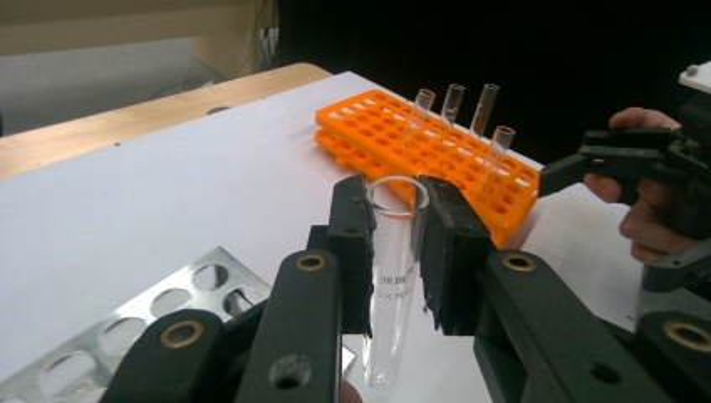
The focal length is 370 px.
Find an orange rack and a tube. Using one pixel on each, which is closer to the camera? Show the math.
Orange rack: pixel (361, 121), depth ~ 41.3 cm
Tube: pixel (398, 230), depth ~ 8.9 cm
Compare the depths: 8.9 < 41.3
Closer to the camera: tube
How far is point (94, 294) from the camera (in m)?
0.252
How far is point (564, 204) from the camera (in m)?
0.445
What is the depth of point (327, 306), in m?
0.061
